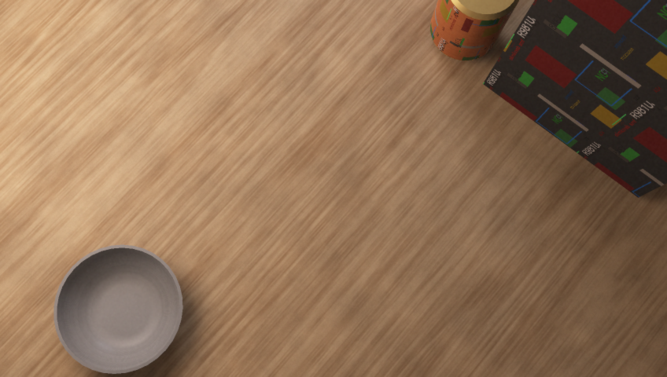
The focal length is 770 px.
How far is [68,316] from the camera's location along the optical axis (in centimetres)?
75.0

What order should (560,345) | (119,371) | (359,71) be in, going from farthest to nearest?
(359,71)
(560,345)
(119,371)

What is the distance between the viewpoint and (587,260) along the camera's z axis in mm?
798

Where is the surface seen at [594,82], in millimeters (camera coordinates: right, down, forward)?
(232, -95, 686)

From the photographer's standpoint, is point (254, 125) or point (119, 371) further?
point (254, 125)

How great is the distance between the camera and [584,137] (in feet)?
2.565

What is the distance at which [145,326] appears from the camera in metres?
0.765

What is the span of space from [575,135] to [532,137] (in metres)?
0.049

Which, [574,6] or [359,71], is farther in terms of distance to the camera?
[359,71]

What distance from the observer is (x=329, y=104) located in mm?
827

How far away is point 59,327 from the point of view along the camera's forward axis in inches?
29.01

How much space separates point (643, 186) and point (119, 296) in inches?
21.28

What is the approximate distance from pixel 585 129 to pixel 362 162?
0.227m

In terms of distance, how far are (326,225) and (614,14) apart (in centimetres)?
34.9

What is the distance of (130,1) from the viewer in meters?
0.846

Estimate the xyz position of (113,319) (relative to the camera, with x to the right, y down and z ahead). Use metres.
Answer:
(-0.218, 0.130, 0.766)

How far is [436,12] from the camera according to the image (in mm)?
801
